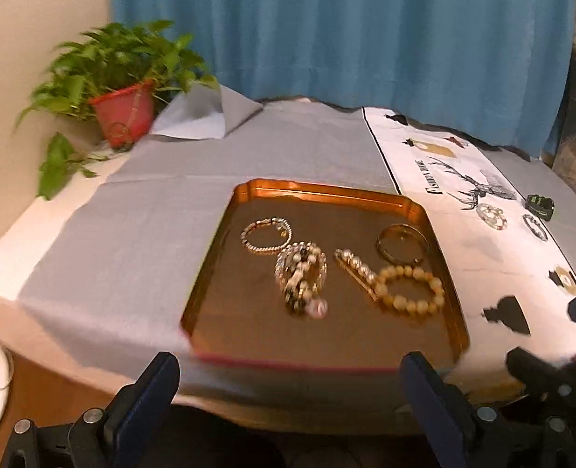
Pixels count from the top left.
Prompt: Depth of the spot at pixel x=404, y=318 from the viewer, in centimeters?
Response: ~24.6 cm

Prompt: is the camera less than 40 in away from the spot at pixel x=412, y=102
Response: yes

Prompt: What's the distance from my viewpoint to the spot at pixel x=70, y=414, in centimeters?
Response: ~57.2 cm

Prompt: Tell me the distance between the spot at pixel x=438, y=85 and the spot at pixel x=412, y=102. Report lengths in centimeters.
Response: ~8.8 cm

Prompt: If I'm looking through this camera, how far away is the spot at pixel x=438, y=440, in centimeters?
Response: ~6.2 cm

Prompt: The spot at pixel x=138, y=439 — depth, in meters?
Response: ~0.063 m

